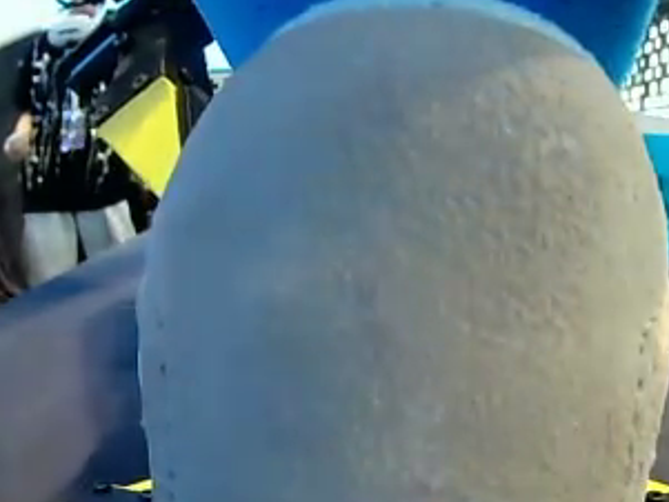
1. What's the range from the camera to point (123, 274)?
around 0.411 meters
2. What's the range from the camera to point (96, 434)?
around 0.170 meters
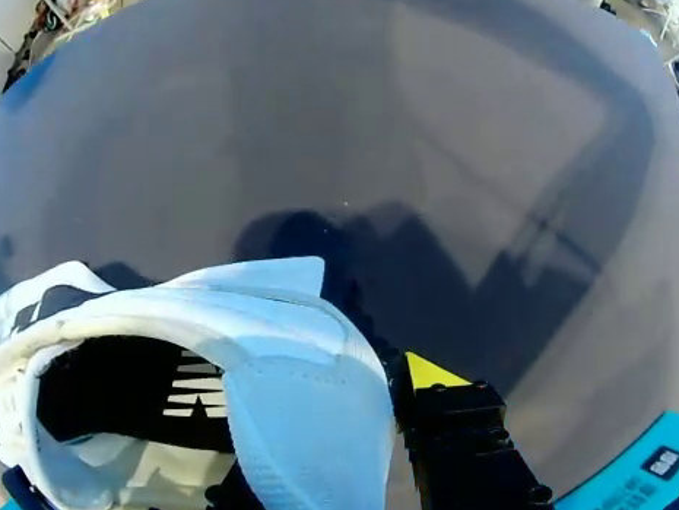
3. What's the range from the camera to point (225, 257)?
around 0.200 meters
4. What's the range from the camera to point (316, 40)?
around 0.208 meters
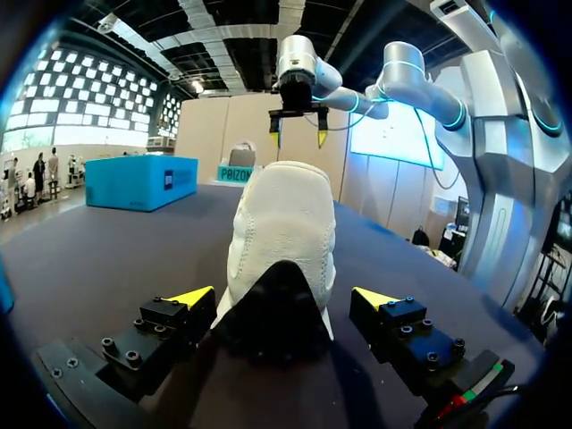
5. What's the range from the camera to point (429, 273)?
around 0.241 meters
6. What's the range from the camera to point (258, 83)?
around 5.451 meters
